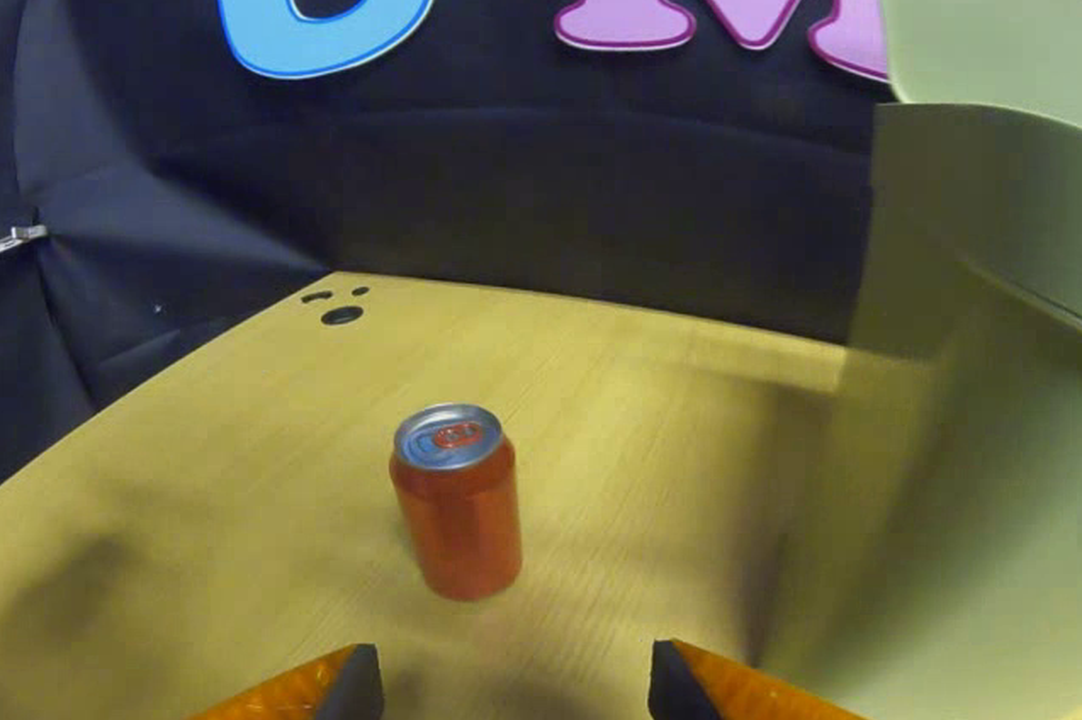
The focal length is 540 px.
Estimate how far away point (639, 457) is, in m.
0.412
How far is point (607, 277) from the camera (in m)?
0.590
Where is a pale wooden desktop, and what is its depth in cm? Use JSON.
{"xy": [219, 479], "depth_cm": 42.8}
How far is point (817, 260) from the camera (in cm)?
44.2
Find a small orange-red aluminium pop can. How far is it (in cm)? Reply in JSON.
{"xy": [457, 501], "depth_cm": 26.3}
